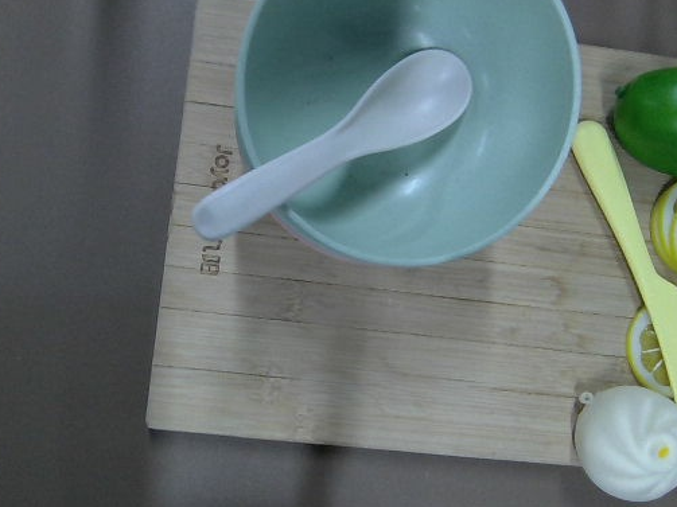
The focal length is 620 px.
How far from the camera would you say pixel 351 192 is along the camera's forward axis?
0.29m

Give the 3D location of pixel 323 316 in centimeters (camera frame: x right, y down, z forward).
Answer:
(-0.8, 3.5, 33.9)

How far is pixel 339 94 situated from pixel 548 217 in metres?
0.15

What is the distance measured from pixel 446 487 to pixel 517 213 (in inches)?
6.88

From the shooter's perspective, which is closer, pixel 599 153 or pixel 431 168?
pixel 431 168

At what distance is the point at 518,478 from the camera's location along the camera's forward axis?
0.35 metres

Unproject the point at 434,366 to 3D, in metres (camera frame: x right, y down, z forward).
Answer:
(0.053, 0.062, 0.346)

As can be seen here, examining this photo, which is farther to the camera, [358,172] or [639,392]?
[639,392]

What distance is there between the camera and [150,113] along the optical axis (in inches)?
13.41

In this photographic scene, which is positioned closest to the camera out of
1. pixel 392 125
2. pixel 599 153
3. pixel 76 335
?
pixel 392 125

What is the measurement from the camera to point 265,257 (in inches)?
13.23

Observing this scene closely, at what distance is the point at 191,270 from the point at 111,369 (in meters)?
0.07

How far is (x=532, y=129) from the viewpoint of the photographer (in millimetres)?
271

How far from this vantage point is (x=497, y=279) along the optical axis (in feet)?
1.16

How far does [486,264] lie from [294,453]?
15.0cm

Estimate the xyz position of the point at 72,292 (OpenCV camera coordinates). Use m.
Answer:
(-0.144, 0.021, 0.329)

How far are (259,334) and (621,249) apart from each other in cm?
21.1

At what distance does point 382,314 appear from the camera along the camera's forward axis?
0.34 meters

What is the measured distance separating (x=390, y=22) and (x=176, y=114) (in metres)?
0.13

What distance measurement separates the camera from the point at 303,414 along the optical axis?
1.096 ft

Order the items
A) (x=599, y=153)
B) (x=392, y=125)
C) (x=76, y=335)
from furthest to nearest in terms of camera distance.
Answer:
(x=599, y=153) → (x=76, y=335) → (x=392, y=125)

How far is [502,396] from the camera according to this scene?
1.150ft

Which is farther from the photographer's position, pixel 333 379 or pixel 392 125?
pixel 333 379
